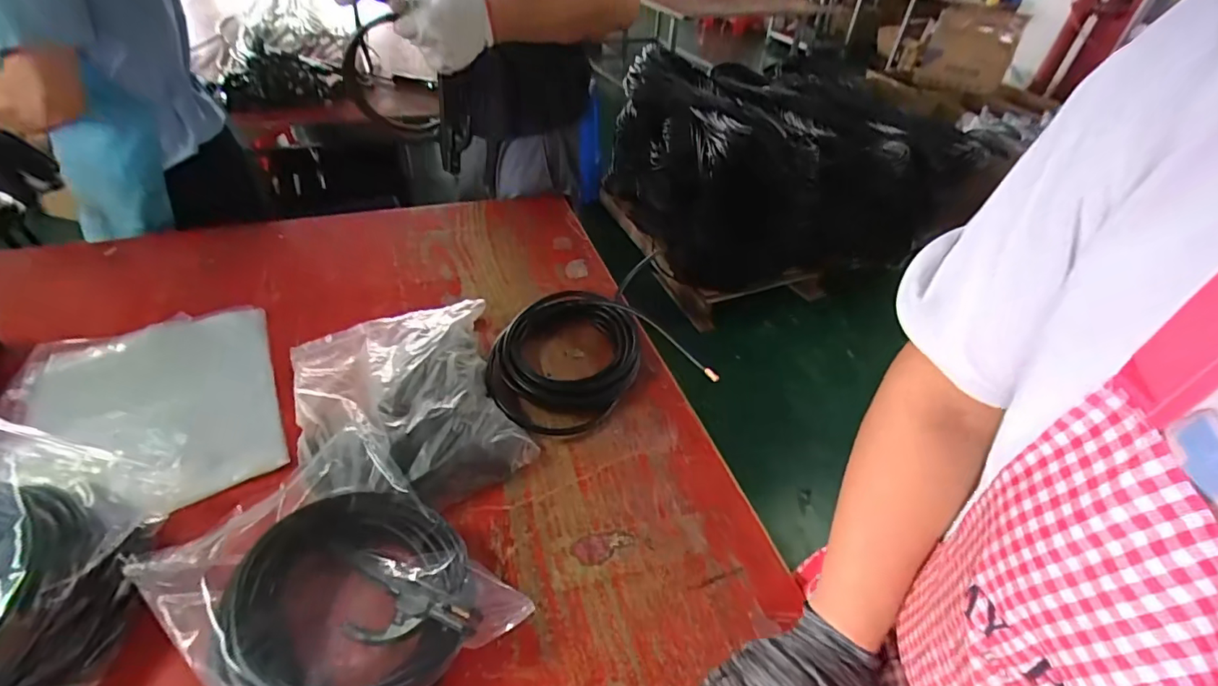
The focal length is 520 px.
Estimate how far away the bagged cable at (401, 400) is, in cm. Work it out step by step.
Endpoints: (298, 456), (486, 389)
Real size ≈ 27.6 cm
Apparent size = √((486 - 298)² + (456 - 389)²) = 200 px
Depth = focal length × real size / apparent size = 520 × 27.6 / 200 = 71.8 cm
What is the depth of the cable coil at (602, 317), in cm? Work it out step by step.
Endpoints: (484, 374), (719, 380)
Real size ≈ 36.6 cm
Apparent size = √((719 - 484)² + (380 - 374)²) = 235 px
Depth = focal length × real size / apparent size = 520 × 36.6 / 235 = 81.0 cm
